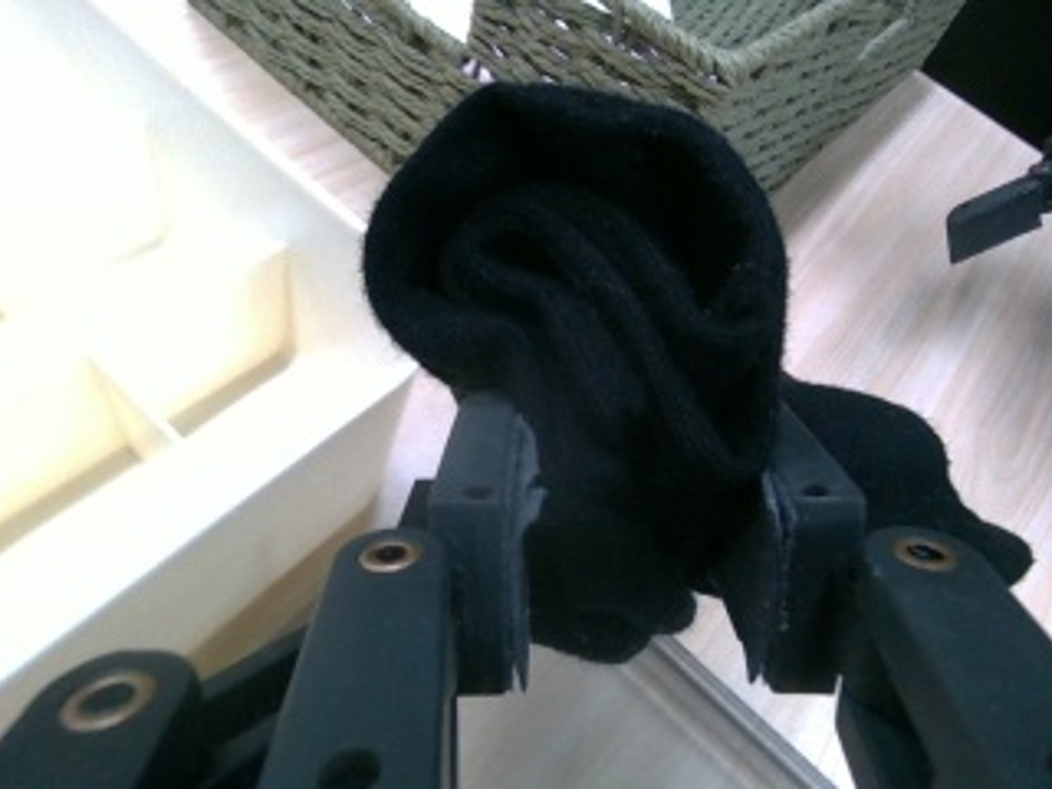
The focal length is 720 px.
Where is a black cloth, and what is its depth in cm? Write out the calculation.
Position in the image: (576, 254)
Opposite edges: (489, 86), (713, 547)
Span in pixels = sqrt((713 - 489)^2 + (547 - 86)^2) = 513 px
Real span: about 6.0 cm
Distance from the camera = focal length * real span / span in pixels = 720 * 6.0 / 513 = 8.4 cm
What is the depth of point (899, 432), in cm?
9.4
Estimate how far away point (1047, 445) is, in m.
0.316
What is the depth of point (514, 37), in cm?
21.9
